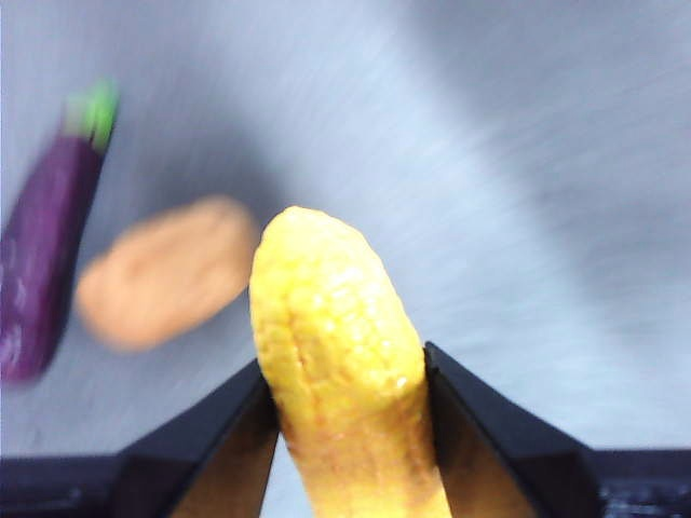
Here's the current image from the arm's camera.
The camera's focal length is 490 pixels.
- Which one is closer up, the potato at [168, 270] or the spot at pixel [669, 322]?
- The potato at [168, 270].
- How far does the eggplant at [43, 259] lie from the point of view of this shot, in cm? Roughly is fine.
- 25 cm.
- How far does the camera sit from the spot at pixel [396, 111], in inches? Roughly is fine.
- 14 in.
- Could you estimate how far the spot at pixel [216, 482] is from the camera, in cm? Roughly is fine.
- 11 cm.
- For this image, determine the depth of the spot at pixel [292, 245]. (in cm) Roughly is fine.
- 13 cm.
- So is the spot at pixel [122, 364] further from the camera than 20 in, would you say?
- No.
